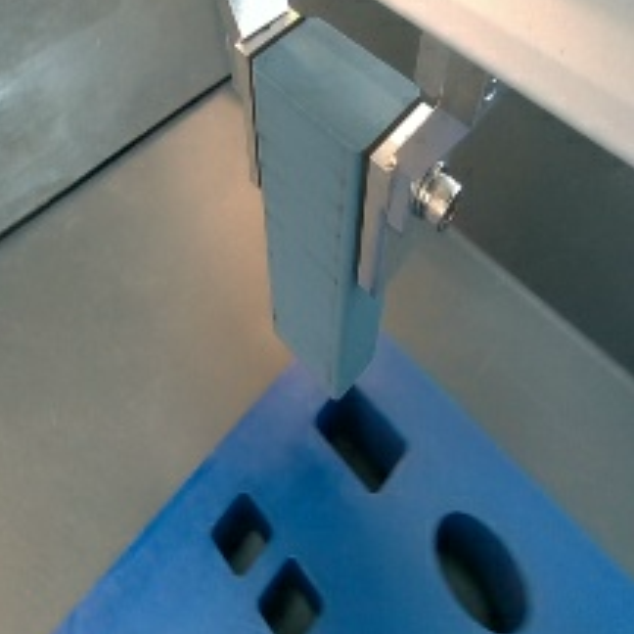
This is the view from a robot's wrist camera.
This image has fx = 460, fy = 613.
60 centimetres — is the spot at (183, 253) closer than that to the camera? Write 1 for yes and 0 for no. 1
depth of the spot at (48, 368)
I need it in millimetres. 304 millimetres.
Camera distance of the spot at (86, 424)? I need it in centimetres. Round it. 29 centimetres.
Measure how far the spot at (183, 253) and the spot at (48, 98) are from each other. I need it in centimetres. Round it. 16 centimetres.
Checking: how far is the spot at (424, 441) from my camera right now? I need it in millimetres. 235 millimetres.
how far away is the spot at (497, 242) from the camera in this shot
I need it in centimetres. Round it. 35 centimetres.
